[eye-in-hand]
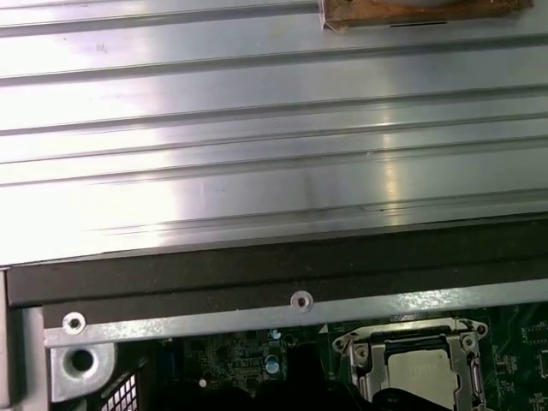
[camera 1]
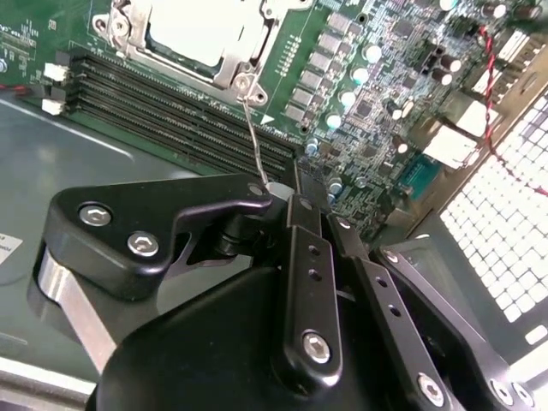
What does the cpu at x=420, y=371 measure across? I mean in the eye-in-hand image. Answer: I'd put it at 30 mm.
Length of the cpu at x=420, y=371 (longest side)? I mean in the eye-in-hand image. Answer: About 47 mm, I think.
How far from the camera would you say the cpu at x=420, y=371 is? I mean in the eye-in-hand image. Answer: The depth is 210 mm.
